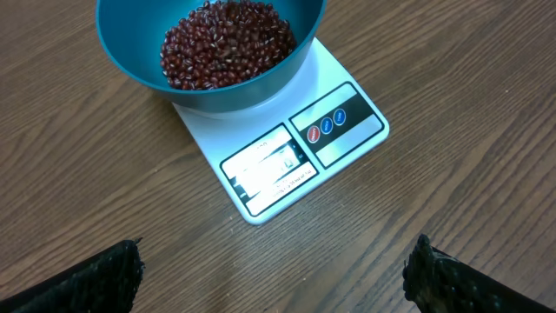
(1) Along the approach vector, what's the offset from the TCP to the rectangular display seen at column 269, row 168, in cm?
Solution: 14 centimetres
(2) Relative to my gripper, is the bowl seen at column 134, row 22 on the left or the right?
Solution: left
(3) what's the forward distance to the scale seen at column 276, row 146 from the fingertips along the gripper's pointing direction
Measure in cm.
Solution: 16 centimetres
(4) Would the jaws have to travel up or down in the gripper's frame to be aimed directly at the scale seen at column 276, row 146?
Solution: down
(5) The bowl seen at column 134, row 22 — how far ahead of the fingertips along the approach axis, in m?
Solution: 0.19 metres
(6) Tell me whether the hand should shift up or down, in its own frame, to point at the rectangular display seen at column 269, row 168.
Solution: down
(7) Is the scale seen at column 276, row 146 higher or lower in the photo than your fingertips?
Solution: higher
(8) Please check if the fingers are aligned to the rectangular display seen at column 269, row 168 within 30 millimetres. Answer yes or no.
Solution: no
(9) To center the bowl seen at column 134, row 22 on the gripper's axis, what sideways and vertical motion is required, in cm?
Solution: left by 12 centimetres and up by 7 centimetres
